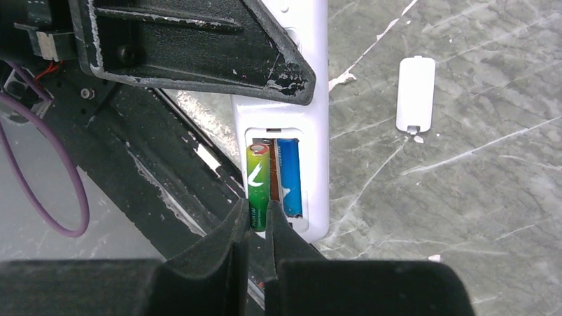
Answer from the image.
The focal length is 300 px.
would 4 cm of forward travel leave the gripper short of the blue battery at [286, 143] no
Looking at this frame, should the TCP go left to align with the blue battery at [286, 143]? no
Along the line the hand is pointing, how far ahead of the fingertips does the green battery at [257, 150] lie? 0.007 m
